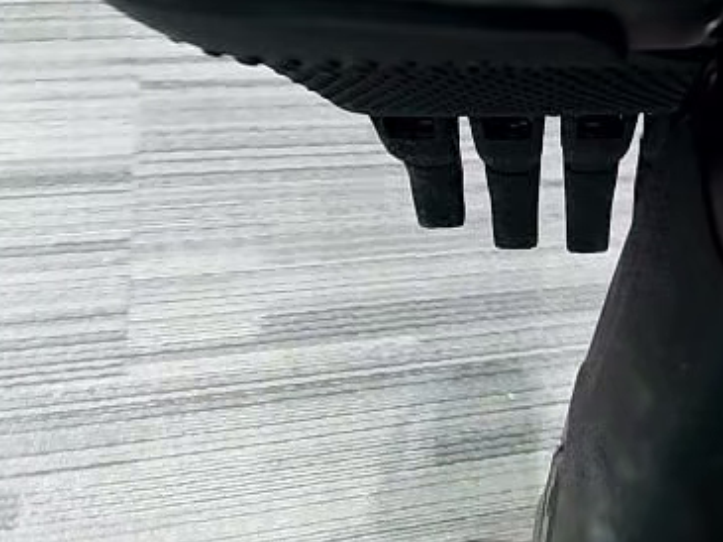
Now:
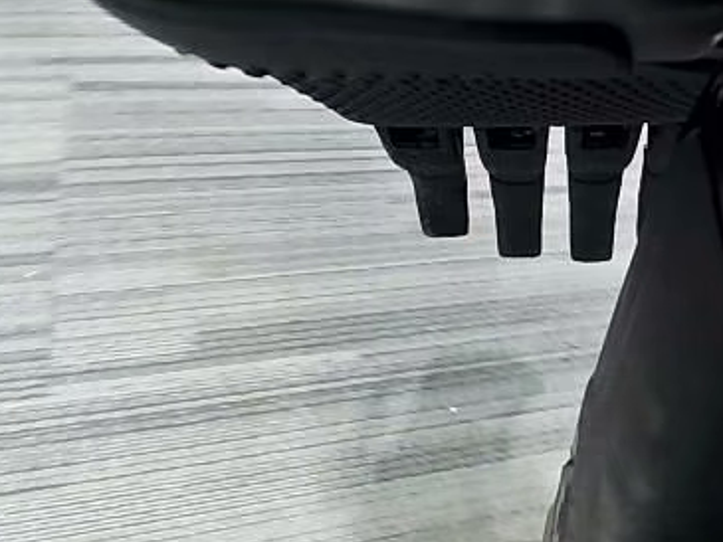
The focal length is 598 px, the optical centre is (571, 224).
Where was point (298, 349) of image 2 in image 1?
[360, 333]
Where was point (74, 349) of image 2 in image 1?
[148, 330]
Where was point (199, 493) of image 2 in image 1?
[266, 471]
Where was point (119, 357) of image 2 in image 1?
[191, 339]
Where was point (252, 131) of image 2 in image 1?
[314, 124]
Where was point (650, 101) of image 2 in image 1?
on the gripper
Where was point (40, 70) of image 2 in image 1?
[116, 68]
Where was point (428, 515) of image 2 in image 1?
[488, 498]
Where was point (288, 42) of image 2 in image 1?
on the gripper
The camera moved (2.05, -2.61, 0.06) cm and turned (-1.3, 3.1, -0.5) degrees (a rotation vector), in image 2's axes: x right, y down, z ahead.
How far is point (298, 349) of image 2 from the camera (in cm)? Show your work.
Same point in image 1: (360, 333)
Lens distortion: small
Without the rotation = (360, 333) rotated by (1.3, -3.1, 0.5) degrees = (323, 319)
Shift in y = 319 - 349 = -30 px
Pixels from centre = 319 - 224 = 95 px
Depth = (focal length × move down - pixels from centre × move ahead) / shift = (598 × (-2.61) - 95 × 0.06) / (-30) = (-1560.78 - 5.7) / (-30) = -1566.48 / (-30) = 52.2 cm
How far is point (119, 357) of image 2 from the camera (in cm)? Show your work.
Same point in image 1: (191, 339)
Lens distortion: small
Without the rotation = (191, 339) rotated by (1.3, -3.1, 0.5) degrees = (145, 325)
Shift in y = 325 - 357 = -32 px
Pixels from centre = 325 - 224 = 101 px
Depth = (focal length × move down - pixels from centre × move ahead) / shift = (598 × (-2.61) - 101 × 0.06) / (-32) = (-1560.78 - 6.06) / (-32) = -1566.84 / (-32) = 49.0 cm
